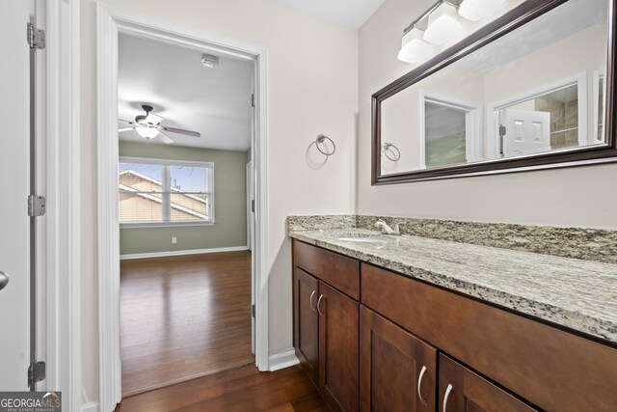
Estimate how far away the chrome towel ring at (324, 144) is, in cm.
186.1
